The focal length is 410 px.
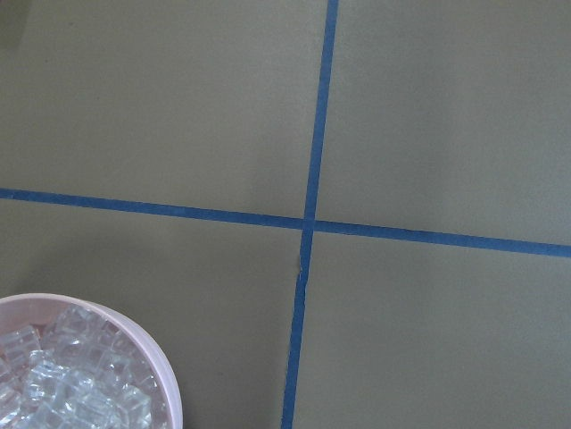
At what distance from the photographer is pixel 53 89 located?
41.2cm

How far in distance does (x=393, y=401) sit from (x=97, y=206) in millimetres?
322

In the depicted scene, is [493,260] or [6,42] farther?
[6,42]

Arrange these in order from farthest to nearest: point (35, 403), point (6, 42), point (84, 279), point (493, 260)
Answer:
point (6, 42), point (84, 279), point (493, 260), point (35, 403)

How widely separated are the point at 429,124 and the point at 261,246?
0.19 metres

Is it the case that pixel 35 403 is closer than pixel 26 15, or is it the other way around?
pixel 35 403

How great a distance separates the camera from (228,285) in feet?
1.23

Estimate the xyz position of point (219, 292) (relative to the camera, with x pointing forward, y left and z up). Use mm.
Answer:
(375, 61, -72)

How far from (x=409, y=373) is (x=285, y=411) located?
0.368 ft

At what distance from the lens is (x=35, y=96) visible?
41.3 centimetres

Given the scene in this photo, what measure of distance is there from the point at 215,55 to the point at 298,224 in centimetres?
18.5

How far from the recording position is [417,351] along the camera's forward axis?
1.169 feet

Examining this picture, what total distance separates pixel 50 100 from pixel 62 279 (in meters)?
0.18

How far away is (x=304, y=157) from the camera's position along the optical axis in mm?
385

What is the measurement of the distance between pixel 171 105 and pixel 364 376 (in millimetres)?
307

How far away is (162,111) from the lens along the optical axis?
0.40 meters

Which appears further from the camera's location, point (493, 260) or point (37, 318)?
point (493, 260)

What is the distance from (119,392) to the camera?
0.31 m

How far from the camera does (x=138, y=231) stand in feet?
1.27

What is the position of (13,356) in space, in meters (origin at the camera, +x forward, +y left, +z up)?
(0.334, 0.222, -0.116)

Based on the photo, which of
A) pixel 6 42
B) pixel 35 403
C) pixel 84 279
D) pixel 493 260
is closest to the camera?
pixel 35 403

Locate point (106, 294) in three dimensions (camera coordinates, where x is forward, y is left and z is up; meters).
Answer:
(0.382, 0.167, -0.075)

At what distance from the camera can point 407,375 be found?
1.163 ft
